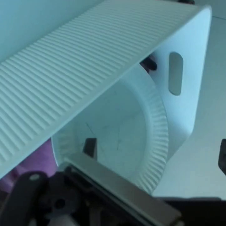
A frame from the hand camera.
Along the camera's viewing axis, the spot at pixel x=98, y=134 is 38.9 centimetres out.
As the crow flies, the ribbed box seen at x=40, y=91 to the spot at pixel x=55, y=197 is 15.4 centimetres.
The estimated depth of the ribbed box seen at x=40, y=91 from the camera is 23.9 centimetres.
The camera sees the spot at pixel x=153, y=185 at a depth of 44.2 centimetres.
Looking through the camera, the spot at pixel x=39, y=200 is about 9.1 centimetres away.
